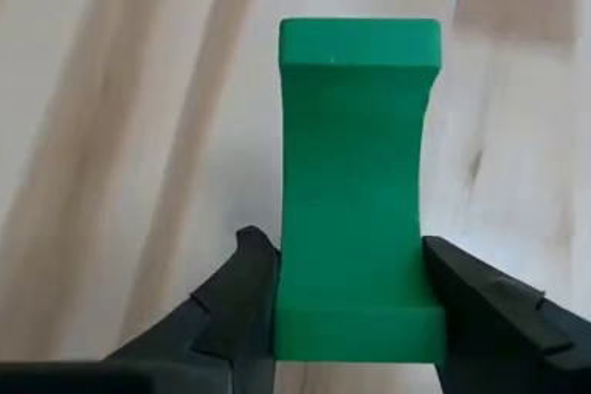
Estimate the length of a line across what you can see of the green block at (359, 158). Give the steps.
Real size ~ 6.0 cm
Endpoints: (359, 19), (359, 360)
Apparent size = 360 - 19 = 341 px
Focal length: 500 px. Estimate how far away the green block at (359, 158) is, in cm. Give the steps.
Distance = focal length * real size / apparent size = 500 * 6.0 / 341 = 8.8 cm
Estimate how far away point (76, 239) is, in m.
0.154
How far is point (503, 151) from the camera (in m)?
0.169
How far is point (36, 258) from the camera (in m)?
0.152
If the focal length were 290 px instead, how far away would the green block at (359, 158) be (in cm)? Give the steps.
Distance = focal length * real size / apparent size = 290 * 6.0 / 341 = 5.1 cm
